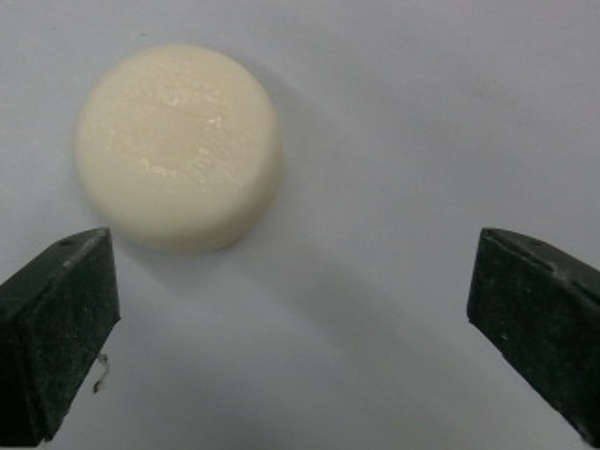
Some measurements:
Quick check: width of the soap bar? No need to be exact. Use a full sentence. The width across the soap bar works out to 6 cm.
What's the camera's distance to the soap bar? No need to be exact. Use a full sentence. From the viewpoint of this photo, the soap bar is 12 cm away.
